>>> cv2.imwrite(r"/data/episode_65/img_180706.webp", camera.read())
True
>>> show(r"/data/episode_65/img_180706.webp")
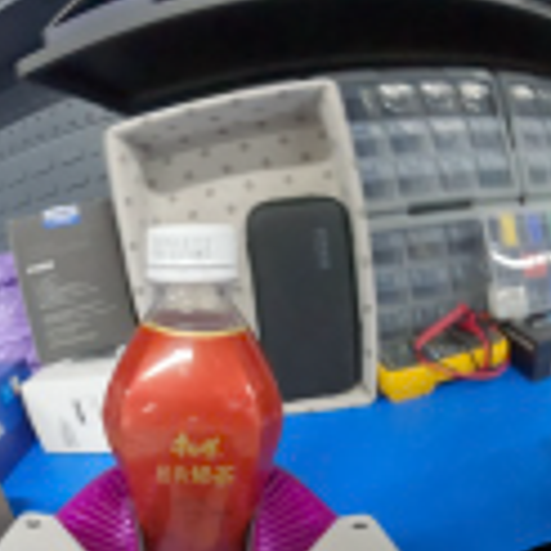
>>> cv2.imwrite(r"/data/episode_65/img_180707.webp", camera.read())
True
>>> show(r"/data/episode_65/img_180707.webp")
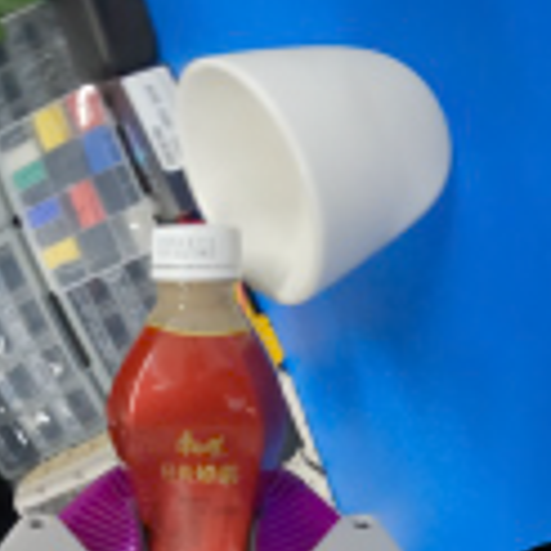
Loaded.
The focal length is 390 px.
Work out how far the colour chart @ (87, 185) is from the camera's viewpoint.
About 36.3 cm
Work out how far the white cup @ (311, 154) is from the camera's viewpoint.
About 9.5 cm
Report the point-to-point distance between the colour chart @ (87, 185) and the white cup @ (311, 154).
About 34.0 cm
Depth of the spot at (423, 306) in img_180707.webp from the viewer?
About 20.9 cm
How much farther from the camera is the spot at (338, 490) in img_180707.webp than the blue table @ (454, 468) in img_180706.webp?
19.6 cm
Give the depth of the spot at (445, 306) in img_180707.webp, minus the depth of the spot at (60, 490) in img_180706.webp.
-11.2 cm
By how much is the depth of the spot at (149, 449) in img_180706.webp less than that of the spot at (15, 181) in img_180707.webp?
25.7 cm
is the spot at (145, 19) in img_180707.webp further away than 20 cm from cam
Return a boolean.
True
